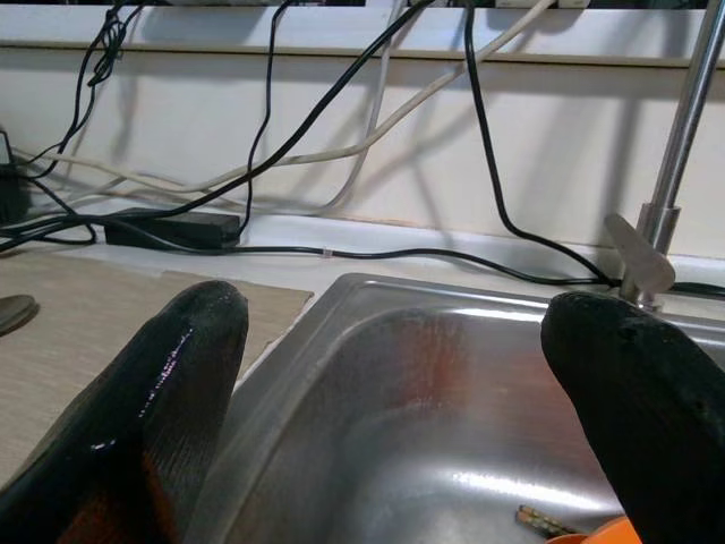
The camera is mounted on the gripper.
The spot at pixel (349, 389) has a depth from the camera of 13 inches.
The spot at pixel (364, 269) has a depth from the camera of 18 inches.
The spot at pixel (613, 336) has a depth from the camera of 3 inches.
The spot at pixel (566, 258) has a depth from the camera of 18 inches.
